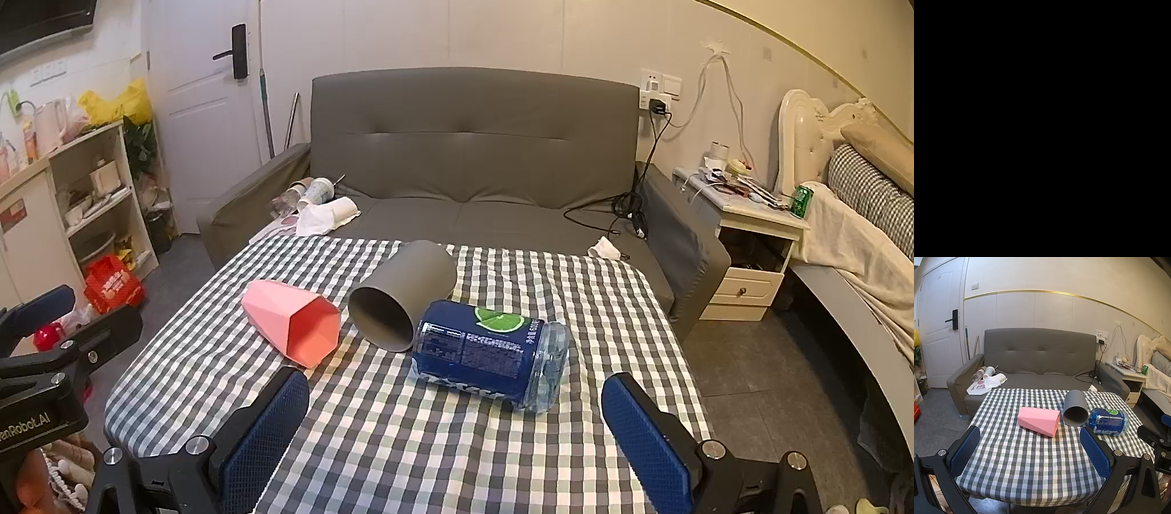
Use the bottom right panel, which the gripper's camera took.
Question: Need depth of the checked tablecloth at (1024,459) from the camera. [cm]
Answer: 22.2 cm

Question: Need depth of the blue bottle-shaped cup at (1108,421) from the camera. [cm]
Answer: 26.9 cm

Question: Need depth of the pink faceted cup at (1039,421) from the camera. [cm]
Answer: 26.9 cm

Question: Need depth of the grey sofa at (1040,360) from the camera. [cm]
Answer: 116.7 cm

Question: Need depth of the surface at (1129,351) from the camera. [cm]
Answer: 130.6 cm

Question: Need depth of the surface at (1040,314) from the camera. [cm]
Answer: 109.4 cm

